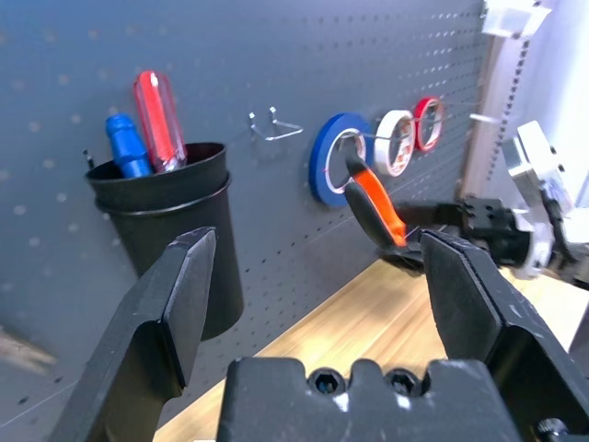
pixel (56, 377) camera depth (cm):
28.8
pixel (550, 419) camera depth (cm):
6.6
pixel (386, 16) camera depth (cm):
44.0
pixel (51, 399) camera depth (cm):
29.0
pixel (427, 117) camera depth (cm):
60.1
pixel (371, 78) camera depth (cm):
45.9
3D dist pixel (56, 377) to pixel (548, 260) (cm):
40.7
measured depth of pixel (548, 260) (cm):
29.4
